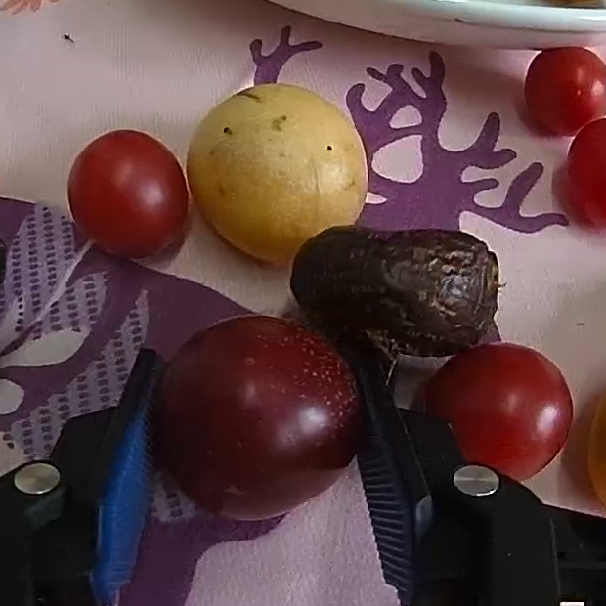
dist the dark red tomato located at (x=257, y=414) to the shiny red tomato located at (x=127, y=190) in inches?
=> 2.5
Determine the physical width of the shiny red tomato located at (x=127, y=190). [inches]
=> 1.1
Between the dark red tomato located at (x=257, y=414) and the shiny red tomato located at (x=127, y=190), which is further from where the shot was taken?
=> shiny red tomato
